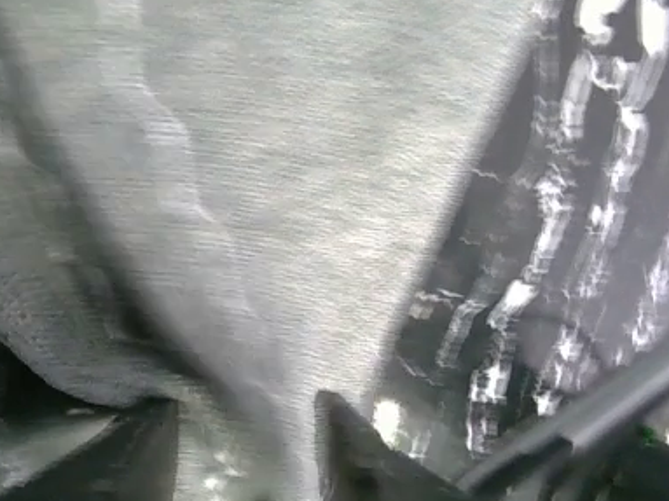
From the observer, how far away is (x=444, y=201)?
196 mm

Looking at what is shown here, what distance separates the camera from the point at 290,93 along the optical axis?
0.141 metres

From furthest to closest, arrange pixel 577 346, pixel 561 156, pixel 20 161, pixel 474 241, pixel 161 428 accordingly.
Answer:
pixel 577 346 → pixel 561 156 → pixel 474 241 → pixel 161 428 → pixel 20 161

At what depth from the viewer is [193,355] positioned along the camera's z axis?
5.39 inches

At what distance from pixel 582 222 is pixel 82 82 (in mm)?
226

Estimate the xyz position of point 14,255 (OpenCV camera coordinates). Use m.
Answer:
(-0.053, 0.001, 0.108)

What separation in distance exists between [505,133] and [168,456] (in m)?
0.138

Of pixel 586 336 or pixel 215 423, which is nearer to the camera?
pixel 215 423

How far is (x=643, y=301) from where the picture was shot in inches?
15.09

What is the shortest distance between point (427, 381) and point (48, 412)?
0.467 ft

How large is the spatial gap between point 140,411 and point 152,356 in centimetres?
1.4

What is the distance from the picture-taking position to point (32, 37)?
101 millimetres

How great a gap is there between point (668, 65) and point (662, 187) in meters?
0.069

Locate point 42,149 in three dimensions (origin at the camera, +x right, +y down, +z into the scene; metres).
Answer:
(-0.046, -0.016, 0.105)

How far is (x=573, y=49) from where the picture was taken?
9.00 inches

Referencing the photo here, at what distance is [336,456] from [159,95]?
0.249 ft

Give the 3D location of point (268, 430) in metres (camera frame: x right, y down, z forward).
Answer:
(-0.016, 0.042, 0.156)

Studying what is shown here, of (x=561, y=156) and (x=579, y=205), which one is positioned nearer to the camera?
(x=561, y=156)

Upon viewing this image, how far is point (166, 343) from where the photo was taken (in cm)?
13.2

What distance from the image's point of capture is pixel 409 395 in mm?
232

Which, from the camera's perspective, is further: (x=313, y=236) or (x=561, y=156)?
(x=561, y=156)

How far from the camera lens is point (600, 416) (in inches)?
16.17

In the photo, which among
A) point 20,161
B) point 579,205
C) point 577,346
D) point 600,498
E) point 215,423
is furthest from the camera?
point 600,498
